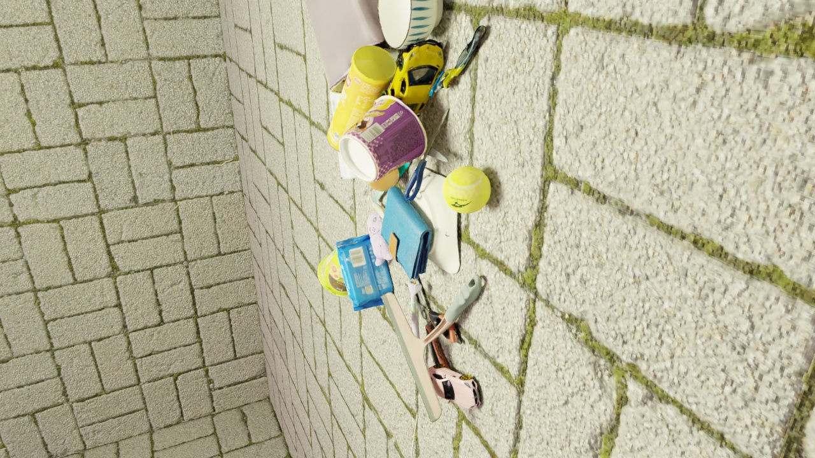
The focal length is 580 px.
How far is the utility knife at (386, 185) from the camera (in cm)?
111.0
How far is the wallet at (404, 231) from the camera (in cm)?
97.8
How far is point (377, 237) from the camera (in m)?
1.17
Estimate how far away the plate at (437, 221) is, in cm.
96.9
